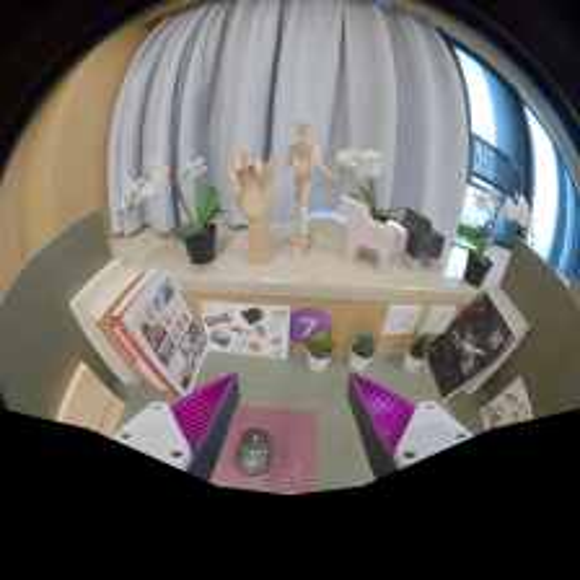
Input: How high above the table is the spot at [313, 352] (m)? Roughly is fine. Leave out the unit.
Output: 0.06
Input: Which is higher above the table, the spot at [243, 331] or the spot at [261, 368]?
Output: spot at [243, 331]
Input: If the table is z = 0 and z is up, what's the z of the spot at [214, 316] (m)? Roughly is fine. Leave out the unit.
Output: 0.11
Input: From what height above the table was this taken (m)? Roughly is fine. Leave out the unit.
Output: 0.47
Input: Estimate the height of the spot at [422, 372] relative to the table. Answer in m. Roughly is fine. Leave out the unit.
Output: 0.00
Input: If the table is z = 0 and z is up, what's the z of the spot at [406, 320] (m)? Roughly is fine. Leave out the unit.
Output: 0.12
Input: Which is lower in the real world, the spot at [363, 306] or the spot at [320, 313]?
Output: spot at [320, 313]
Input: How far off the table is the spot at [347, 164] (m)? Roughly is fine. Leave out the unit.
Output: 0.44
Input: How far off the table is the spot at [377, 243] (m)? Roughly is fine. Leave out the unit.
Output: 0.28
